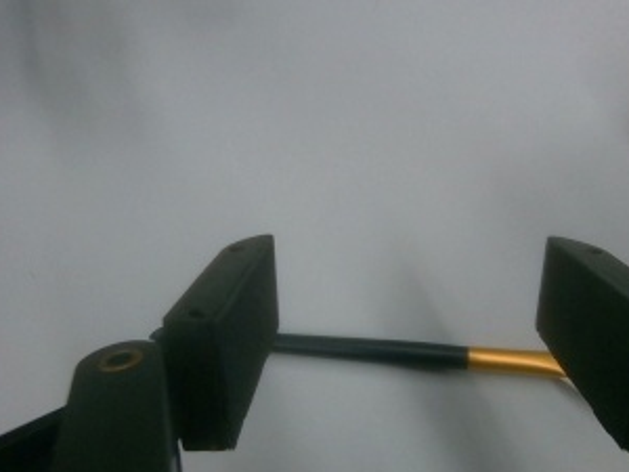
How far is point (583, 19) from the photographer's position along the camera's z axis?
0.675 feet

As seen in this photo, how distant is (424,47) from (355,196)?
8.8cm

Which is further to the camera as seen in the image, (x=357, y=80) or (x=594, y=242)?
(x=357, y=80)

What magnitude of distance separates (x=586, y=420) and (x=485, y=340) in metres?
0.038

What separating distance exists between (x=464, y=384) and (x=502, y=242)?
0.054 metres

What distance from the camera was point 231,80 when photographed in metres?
0.222

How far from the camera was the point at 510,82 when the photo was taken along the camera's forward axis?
0.642 feet

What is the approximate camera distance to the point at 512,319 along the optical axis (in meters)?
0.150

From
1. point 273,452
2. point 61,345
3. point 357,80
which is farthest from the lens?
point 357,80

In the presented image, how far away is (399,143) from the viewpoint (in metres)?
0.191

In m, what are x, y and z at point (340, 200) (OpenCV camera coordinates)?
(0.011, -0.014, 0.183)

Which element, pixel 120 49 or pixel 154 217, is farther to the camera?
pixel 120 49

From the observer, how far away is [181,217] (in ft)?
0.628

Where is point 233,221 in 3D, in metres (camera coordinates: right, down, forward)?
(-0.032, -0.006, 0.186)

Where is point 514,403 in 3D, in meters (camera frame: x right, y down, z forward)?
(0.064, 0.053, 0.138)

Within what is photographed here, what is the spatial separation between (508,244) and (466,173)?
0.035m

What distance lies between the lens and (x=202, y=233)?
0.186 m

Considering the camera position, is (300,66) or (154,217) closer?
(154,217)

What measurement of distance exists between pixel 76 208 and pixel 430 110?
6.17 inches

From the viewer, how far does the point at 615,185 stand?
0.542ft

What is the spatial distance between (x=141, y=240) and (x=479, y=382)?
0.138 metres

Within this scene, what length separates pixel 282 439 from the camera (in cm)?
14.6

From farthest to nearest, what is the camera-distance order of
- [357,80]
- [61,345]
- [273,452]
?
[357,80]
[61,345]
[273,452]
